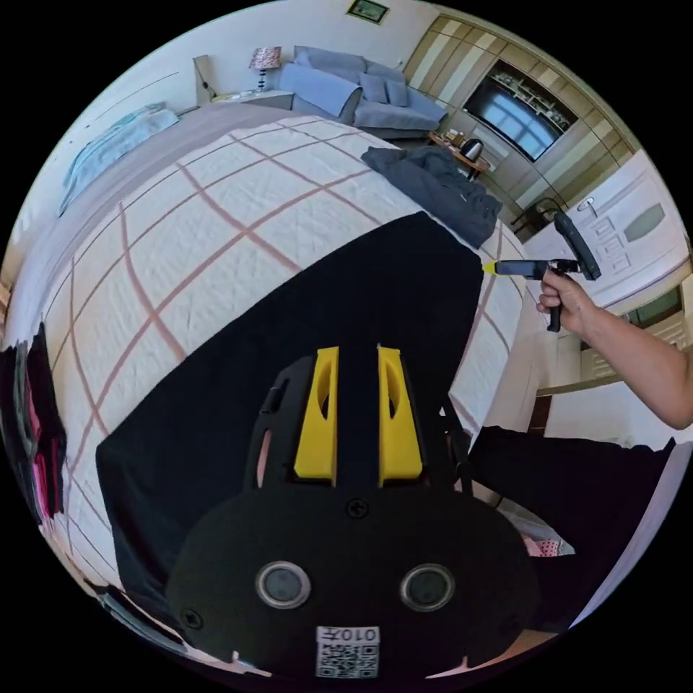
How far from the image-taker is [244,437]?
0.204m

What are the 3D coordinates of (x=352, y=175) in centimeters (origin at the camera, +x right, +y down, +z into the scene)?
(0.7, -42.1, 36.8)

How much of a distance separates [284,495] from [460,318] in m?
0.369

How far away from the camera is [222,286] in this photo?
0.803 ft

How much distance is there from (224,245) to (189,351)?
17.6 cm

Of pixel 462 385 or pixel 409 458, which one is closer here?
pixel 409 458

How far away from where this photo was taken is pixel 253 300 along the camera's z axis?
250mm

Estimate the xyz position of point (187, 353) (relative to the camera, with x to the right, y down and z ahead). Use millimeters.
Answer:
(-211, -1, 213)

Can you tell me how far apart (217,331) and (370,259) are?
25.5 cm

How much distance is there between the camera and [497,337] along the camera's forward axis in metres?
0.354

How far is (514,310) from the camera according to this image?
391 mm

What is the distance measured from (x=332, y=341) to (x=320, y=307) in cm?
5.1

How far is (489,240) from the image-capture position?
0.425 m

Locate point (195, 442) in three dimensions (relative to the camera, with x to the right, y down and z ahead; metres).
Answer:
(-0.184, 0.105, 0.186)

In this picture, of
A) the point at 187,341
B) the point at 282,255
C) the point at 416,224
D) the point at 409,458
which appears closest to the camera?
the point at 409,458

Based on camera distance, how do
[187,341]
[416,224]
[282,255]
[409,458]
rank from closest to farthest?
[409,458] → [187,341] → [282,255] → [416,224]

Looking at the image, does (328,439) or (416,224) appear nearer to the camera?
(328,439)

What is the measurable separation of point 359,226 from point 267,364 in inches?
11.43

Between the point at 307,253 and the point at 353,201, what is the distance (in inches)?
7.13

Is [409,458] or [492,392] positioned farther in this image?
[492,392]

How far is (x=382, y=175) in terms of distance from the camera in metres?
0.393

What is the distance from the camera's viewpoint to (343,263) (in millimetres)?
297

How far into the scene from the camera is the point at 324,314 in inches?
10.51
